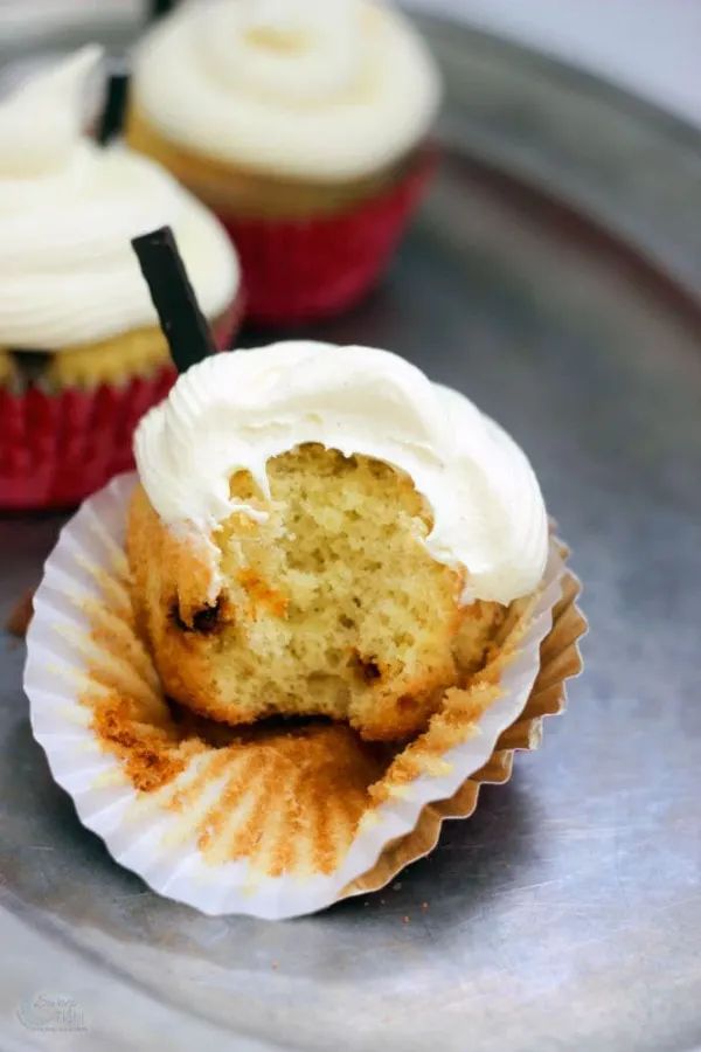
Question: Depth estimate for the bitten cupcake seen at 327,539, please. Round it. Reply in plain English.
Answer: 0.29 m.

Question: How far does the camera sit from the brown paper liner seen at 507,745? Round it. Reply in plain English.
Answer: It's 0.28 m away.

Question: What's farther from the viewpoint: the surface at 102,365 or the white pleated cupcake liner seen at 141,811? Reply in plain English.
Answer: The surface at 102,365 is deeper.

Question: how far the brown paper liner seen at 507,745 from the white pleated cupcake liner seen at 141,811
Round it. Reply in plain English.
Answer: It's about 0.06 m.

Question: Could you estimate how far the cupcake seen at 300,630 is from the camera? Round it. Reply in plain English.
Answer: It's about 0.29 m away.

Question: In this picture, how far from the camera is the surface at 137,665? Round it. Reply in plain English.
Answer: Its depth is about 0.30 m.

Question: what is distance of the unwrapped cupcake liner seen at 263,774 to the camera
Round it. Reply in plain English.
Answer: 0.28 m or so.

